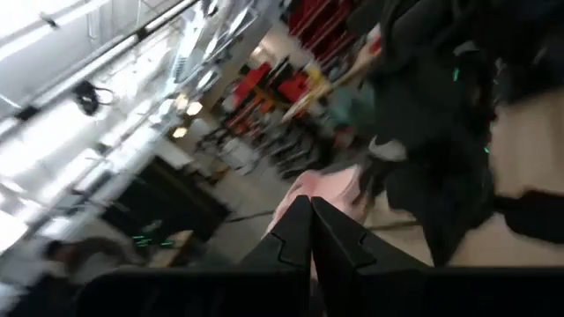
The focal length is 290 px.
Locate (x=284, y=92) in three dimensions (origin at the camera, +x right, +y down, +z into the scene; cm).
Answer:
(0.2, -76.5, 319.4)

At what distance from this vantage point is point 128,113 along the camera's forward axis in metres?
4.813

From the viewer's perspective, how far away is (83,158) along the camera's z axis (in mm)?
4224

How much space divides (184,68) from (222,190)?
92.18 inches

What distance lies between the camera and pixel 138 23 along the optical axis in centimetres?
373.0

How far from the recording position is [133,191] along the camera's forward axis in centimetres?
427.9

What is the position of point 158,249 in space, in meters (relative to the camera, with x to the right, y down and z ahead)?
(-1.404, 0.988, 3.168)

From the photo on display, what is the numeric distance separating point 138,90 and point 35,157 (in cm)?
188.2

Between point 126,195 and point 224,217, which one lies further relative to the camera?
point 224,217

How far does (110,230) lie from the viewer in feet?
12.638

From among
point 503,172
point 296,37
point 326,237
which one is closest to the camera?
point 326,237

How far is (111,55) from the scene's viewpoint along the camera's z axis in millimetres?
3285

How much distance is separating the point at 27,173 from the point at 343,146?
396.3cm

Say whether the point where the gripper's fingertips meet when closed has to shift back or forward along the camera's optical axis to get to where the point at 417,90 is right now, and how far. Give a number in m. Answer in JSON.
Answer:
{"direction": "forward", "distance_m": 0.099}

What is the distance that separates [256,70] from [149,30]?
1395 mm

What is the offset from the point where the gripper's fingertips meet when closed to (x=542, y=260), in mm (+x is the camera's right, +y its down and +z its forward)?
(311, 104, 242)

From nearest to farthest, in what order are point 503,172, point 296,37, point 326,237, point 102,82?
point 326,237, point 503,172, point 102,82, point 296,37

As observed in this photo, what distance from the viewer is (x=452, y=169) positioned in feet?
0.770

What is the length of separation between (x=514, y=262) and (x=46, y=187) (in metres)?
4.893

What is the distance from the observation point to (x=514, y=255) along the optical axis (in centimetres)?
37.8

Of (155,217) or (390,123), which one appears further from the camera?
(155,217)

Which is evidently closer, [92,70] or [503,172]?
[503,172]

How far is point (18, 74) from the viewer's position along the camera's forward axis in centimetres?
275.6

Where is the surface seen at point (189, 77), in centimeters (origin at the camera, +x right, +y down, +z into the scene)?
(-172.4, -152.8, 521.3)

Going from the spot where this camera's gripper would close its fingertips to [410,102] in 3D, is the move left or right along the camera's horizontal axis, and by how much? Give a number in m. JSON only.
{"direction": "right", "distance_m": 0.085}

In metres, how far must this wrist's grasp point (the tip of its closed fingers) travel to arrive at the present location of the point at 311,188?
0.469

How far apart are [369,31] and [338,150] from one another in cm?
135.8
